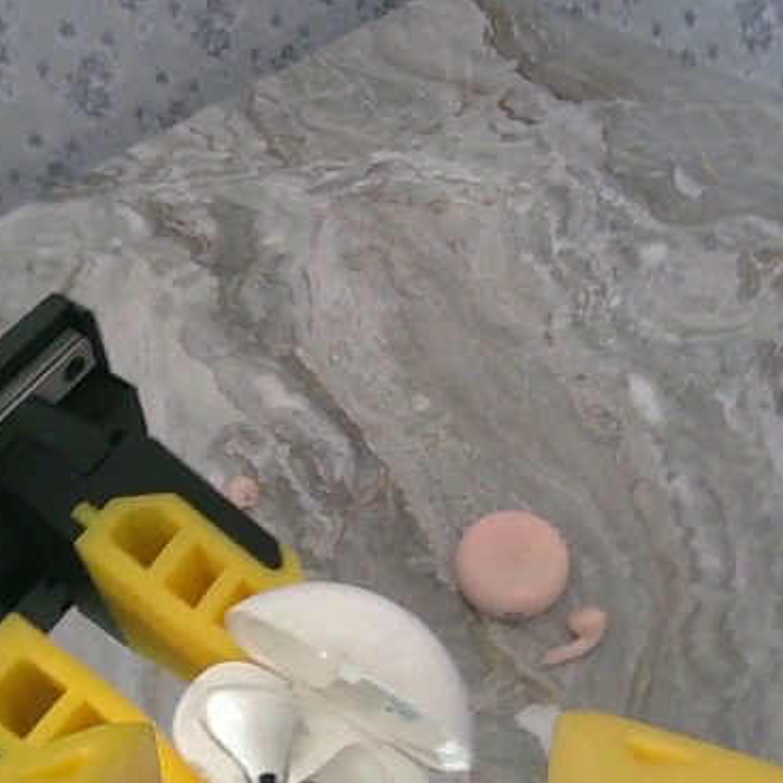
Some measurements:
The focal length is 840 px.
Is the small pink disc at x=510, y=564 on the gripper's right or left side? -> right
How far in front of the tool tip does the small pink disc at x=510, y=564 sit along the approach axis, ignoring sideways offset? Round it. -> about 0.23 metres
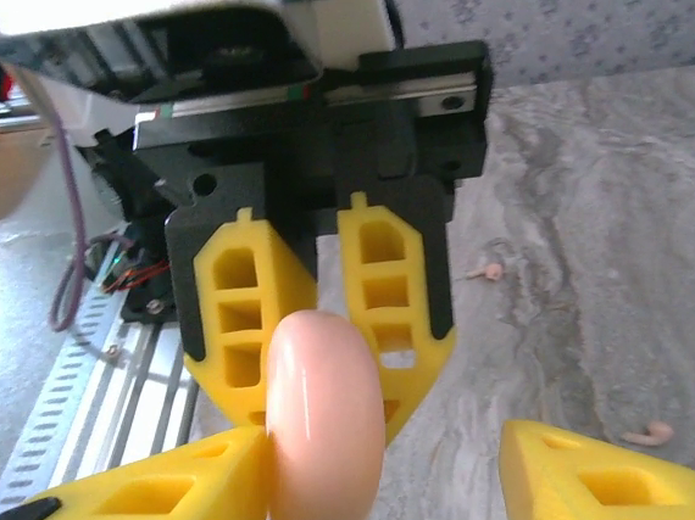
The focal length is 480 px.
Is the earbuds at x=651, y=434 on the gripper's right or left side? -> right
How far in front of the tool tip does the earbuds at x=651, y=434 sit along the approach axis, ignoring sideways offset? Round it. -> about 0.17 metres
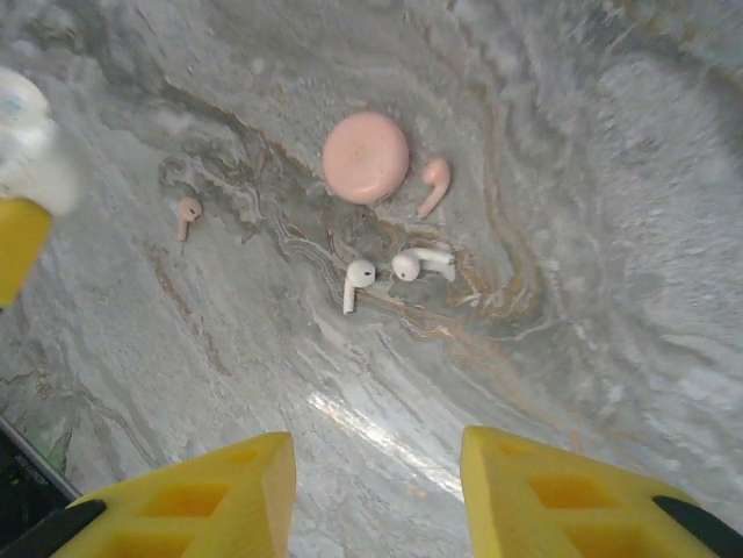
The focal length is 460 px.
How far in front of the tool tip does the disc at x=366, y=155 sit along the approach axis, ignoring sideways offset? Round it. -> about 0.18 metres
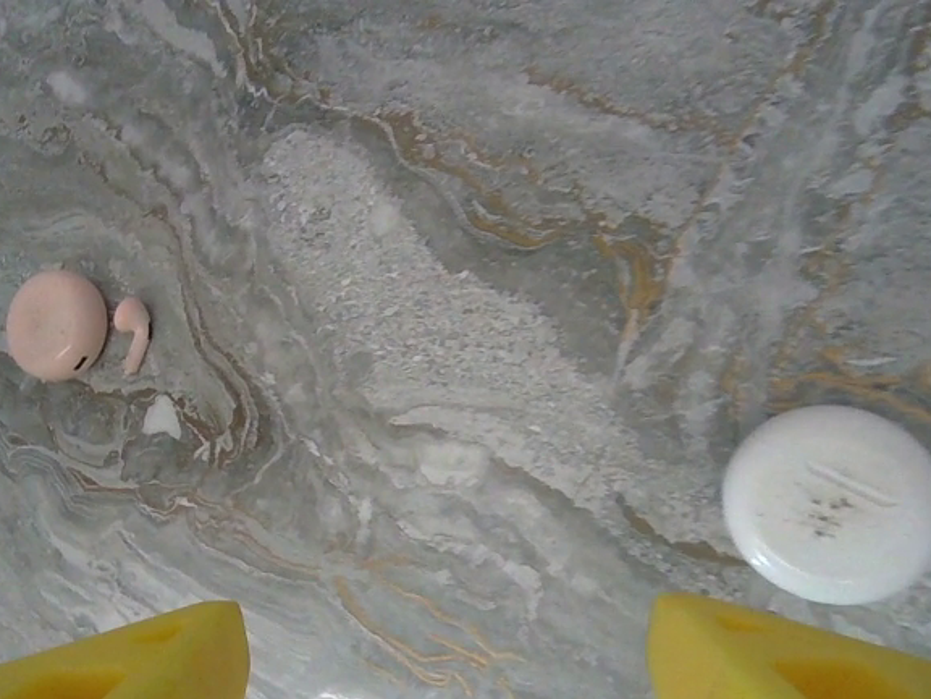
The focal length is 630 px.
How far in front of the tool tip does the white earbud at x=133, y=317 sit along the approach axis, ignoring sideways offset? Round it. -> about 0.18 metres
